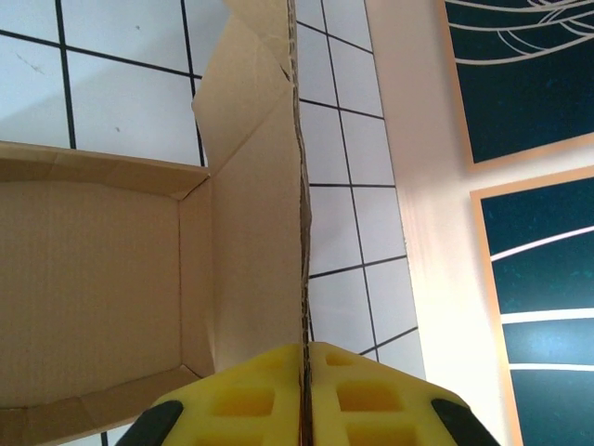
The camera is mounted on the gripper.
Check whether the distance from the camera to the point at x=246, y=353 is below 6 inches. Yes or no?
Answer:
No
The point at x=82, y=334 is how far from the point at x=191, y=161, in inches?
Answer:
6.2
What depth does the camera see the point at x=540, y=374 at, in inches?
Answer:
15.8
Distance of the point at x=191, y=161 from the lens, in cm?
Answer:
31.8
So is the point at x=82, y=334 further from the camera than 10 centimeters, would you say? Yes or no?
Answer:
Yes
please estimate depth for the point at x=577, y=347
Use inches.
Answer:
14.8
